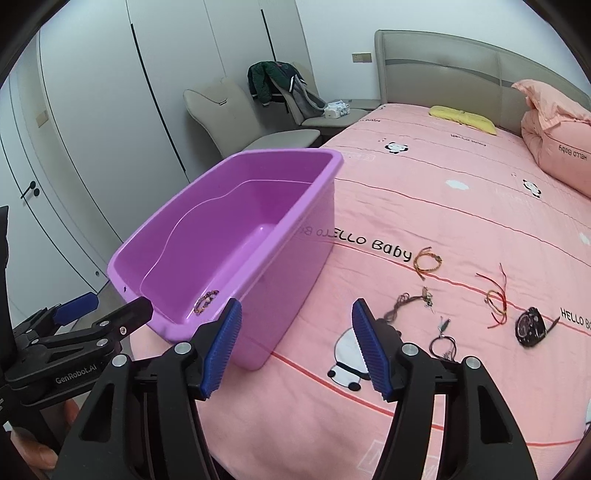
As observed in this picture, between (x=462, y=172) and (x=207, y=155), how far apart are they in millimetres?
1266

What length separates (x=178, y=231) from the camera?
0.36m

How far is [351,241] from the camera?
0.45 metres

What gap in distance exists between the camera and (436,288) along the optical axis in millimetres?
336

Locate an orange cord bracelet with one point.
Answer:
(427, 261)

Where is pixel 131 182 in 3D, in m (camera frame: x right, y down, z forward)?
(-0.819, -0.343, 0.857)

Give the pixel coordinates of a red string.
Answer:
[495,295]

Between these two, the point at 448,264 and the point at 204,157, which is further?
the point at 204,157

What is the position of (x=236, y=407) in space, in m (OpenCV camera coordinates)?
(-0.087, 0.222, 0.260)

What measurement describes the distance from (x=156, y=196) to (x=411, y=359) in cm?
126.7

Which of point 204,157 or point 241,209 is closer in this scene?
point 241,209

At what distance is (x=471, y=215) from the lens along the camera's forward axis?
17.25 inches

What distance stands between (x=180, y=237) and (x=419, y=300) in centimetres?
42.5

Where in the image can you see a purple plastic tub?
[296,258]

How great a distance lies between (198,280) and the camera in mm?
414

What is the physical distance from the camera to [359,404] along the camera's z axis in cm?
23.9

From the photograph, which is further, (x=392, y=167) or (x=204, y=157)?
(x=204, y=157)

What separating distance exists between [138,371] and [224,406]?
0.894 feet

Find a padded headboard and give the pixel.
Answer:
[443,66]

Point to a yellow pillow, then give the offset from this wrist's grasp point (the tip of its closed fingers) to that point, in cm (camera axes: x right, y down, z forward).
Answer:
(463, 116), offset (104.1, -88.7, 81.7)

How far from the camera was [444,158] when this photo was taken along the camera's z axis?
0.66 m

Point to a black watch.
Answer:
(530, 327)

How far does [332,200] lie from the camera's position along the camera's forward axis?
1.219 feet
